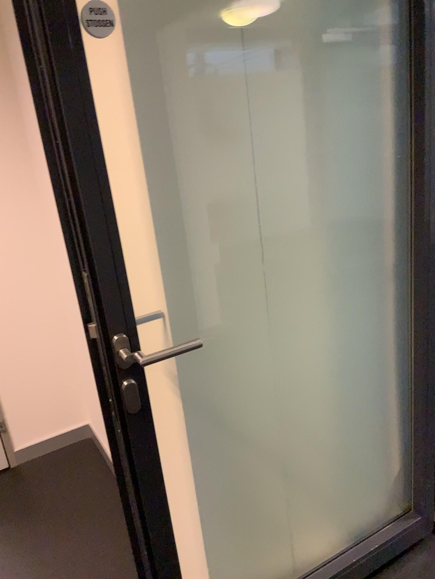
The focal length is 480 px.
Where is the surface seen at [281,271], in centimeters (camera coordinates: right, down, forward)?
(17, -3, 127)

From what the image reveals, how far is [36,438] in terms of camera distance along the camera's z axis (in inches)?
97.7

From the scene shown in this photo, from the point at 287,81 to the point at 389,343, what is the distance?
867 millimetres

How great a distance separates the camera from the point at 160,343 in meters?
1.17

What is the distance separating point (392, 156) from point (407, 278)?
0.37m

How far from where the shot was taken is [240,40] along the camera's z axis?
3.53 ft

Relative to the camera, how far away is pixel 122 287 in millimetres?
933

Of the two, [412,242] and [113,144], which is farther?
[412,242]

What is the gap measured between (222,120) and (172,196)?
0.70 feet

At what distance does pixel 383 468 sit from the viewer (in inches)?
64.4

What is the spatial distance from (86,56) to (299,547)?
58.4 inches

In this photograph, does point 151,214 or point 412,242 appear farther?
point 412,242

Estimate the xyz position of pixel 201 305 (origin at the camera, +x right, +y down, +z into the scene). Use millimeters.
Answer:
(-36, 54, 1167)

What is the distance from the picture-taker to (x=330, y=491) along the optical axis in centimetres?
154

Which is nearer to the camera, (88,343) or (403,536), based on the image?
(88,343)

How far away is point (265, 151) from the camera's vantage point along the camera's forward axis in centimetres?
116

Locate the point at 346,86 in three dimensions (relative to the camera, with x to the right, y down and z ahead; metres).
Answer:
(0.34, -0.51, 1.25)

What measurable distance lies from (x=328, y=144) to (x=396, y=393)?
33.9 inches

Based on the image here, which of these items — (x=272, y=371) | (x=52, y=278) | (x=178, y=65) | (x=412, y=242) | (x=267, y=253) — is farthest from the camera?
(x=52, y=278)

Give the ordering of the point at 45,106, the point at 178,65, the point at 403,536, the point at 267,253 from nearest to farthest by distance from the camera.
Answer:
the point at 45,106, the point at 178,65, the point at 267,253, the point at 403,536

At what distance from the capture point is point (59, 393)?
2.50m

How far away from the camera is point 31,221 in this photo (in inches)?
86.3

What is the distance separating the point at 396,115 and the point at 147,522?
1210 millimetres
